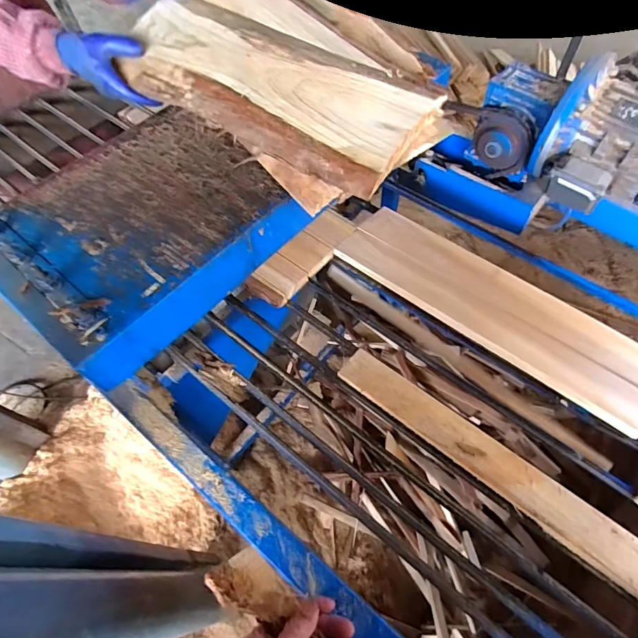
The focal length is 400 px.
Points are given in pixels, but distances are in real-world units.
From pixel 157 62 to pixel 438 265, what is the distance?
1.867ft

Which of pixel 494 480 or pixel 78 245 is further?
pixel 78 245

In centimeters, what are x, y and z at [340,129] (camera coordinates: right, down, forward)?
(2.9, -25.3, 54.9)

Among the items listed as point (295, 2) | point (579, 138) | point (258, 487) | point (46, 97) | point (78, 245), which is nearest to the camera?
point (78, 245)

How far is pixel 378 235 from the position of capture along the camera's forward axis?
0.710 meters

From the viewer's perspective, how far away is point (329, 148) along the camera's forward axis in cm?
54.1

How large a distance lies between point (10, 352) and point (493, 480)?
5.556ft

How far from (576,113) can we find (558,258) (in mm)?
1393

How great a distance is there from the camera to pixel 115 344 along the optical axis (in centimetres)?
49.1

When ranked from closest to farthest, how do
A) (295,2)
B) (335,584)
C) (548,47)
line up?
(335,584), (295,2), (548,47)

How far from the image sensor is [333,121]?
555 mm

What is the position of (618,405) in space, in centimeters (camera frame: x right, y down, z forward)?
(40.5, 11.7, 52.1)

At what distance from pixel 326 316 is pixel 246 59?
3.112 ft

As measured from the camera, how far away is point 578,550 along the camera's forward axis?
0.432m

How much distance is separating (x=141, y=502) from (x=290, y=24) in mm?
1293

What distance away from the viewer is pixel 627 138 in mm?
600

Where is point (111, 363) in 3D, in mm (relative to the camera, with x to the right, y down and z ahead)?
(-250, 54, 498)

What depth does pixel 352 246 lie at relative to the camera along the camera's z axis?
2.290 feet

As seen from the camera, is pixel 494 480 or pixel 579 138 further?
pixel 579 138

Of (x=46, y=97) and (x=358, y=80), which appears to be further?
(x=46, y=97)

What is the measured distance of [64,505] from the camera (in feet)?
4.284

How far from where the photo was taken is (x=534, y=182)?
0.756m

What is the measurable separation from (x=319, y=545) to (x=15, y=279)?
3.417ft
